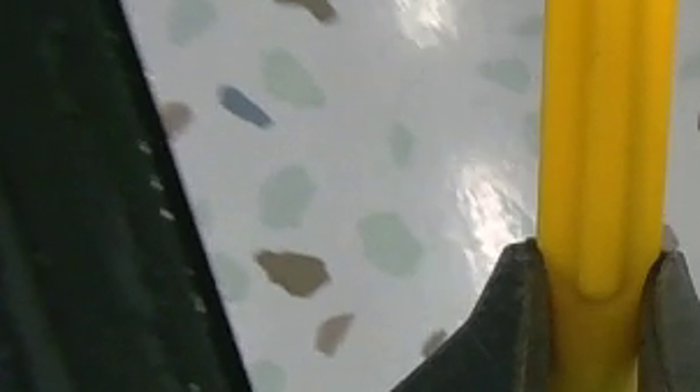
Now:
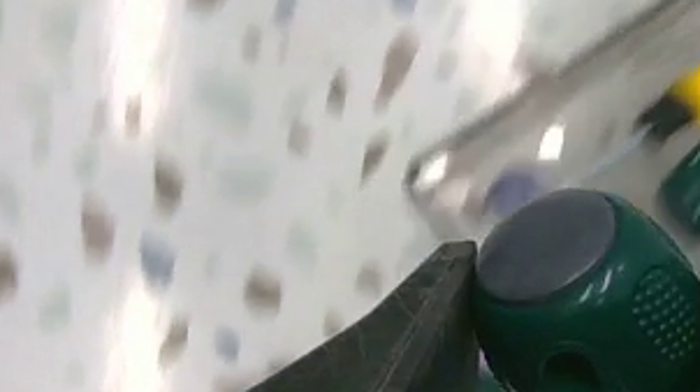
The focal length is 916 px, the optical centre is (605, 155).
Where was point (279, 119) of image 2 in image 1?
out of view
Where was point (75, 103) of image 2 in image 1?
hidden
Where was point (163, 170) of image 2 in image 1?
out of view
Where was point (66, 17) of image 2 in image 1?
out of view
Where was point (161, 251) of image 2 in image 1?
out of view
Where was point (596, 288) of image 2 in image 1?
moved
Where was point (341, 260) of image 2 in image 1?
out of view
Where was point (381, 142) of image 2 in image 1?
out of view
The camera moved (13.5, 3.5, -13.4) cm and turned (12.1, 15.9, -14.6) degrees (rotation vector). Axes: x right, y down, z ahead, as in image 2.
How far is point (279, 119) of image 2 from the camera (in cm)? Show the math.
In image 1: out of view, so can't triangulate
Depth ≈ 37.7 cm
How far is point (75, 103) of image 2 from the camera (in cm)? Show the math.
In image 1: hidden, so can't triangulate
Depth ≈ 36.1 cm
